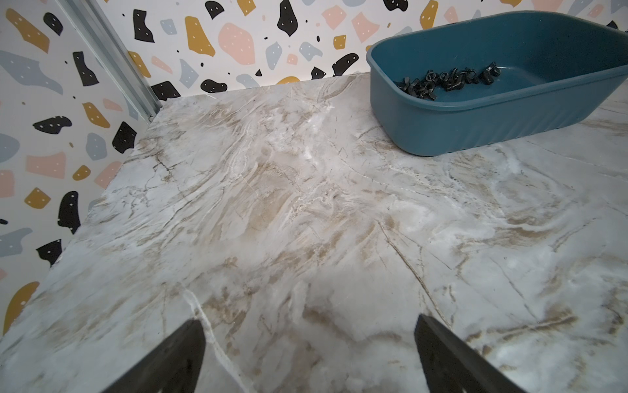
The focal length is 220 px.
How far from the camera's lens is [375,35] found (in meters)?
0.37

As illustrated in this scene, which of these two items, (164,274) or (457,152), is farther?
(457,152)

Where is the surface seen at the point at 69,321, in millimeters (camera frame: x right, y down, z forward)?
(-201, 91, 183)

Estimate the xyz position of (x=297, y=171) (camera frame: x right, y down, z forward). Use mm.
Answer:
(-15, -35, 255)

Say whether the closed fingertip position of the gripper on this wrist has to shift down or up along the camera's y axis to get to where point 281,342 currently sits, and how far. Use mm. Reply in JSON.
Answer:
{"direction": "down", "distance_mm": 41}

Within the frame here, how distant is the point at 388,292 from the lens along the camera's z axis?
6.58 inches

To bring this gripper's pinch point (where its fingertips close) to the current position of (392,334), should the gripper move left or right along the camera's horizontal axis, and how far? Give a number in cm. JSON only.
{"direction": "right", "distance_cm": 5.6}

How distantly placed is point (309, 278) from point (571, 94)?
28.6 cm

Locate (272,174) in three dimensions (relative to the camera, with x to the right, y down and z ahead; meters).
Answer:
(-0.044, -0.033, 0.258)

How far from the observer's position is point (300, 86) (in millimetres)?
376

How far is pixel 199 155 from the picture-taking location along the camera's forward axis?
29.5cm

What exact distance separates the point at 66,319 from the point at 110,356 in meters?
0.06

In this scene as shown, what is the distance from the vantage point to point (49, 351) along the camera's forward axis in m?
0.17

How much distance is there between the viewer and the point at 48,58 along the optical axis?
0.29 meters

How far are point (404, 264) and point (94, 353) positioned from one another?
0.25 metres

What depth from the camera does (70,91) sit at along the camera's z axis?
1.013 feet

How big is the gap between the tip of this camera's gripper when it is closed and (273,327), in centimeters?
8.0

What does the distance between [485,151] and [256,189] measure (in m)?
0.26

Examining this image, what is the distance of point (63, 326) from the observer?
7.15 inches

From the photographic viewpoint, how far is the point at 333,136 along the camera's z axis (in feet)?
0.94

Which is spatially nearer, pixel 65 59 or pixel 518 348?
pixel 518 348

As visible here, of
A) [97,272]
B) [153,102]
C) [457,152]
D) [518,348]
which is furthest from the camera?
[153,102]

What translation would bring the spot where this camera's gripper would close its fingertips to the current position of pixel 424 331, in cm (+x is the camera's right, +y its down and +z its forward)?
(4.5, -0.3, -0.8)

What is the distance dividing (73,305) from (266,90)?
0.35 m

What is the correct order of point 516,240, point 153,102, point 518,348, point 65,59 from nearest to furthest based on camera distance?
point 518,348 → point 516,240 → point 65,59 → point 153,102

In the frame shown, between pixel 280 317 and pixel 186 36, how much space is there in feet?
1.39
